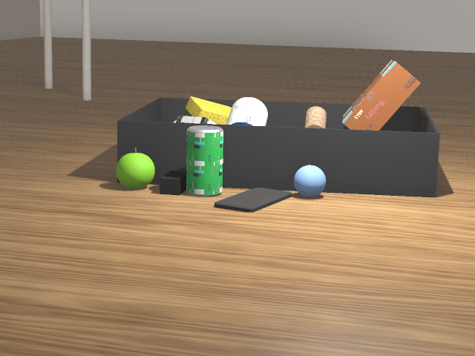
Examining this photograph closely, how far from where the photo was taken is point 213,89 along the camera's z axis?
3533mm

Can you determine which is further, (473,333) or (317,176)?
(317,176)

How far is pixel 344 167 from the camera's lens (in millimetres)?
1756

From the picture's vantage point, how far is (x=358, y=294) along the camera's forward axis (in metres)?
1.177

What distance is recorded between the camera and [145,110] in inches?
79.03

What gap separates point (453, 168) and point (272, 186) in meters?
0.478

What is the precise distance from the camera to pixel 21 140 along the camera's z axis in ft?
7.482

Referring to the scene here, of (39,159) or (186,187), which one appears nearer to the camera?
(186,187)

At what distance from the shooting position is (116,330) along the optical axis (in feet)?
3.401

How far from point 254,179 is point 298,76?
7.867 feet

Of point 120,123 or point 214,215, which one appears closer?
point 214,215

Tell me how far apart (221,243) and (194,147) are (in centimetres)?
33.5

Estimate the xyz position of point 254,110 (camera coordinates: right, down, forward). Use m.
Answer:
(0.033, -0.130, 1.818)

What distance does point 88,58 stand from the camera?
308.4cm

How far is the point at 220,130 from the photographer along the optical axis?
1.699m

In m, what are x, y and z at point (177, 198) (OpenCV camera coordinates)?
(-0.108, 0.036, 1.693)

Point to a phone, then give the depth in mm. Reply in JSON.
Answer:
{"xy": [253, 199], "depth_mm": 1657}

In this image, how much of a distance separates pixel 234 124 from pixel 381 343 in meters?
0.818
